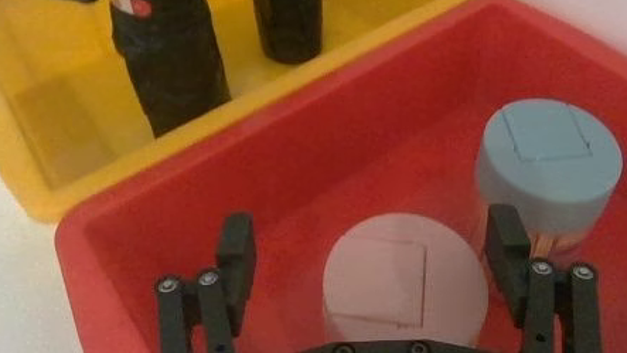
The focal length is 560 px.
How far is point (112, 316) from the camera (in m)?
0.17
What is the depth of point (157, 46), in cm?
25.7
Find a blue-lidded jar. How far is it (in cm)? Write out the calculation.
Location: (549, 162)
Opposite edges: (483, 134), (609, 198)
Apparent span = sqrt((609 - 483)**2 + (198 - 134)**2) = 141 px
Physical span ~ 4.6 cm
Distance from the camera = focal length * physical span / apparent span = 560 * 4.6 / 141 = 18.3 cm
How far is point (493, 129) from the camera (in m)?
0.20
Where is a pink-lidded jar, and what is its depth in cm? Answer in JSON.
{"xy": [402, 282], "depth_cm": 15.9}
